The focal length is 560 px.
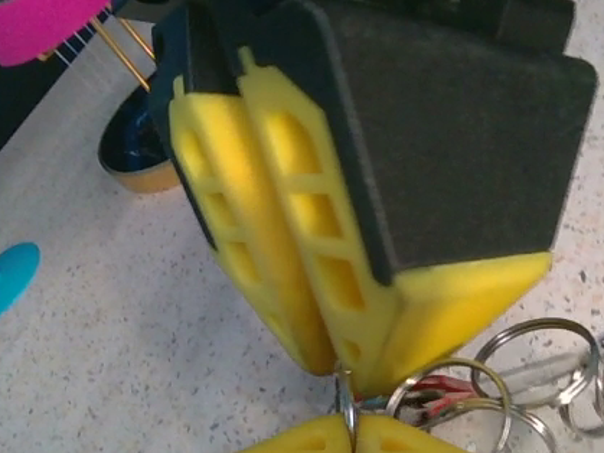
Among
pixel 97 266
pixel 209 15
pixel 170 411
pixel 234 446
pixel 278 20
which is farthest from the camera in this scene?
pixel 97 266

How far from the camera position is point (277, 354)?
28.2 centimetres

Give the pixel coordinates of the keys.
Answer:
[509, 394]

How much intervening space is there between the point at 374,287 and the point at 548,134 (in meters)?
0.038

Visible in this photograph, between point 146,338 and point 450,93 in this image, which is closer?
point 450,93

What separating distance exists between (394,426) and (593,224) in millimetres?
196

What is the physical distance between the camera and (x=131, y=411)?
0.308 meters

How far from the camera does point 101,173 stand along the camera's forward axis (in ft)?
1.608

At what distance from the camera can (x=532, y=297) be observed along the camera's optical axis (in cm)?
23.2

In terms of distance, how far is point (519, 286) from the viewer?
0.284 feet

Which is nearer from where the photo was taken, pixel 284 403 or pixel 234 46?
pixel 234 46

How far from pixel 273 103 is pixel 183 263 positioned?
0.293m

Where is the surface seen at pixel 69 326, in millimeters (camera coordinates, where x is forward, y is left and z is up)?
(381, 153, -66)

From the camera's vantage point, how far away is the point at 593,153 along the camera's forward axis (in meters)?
0.259

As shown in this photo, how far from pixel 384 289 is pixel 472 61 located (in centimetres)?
3.4

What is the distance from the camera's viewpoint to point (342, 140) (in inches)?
2.80

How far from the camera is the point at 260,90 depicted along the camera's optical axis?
0.273 ft

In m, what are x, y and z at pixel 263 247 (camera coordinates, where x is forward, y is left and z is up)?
(0.108, 0.007, -0.004)
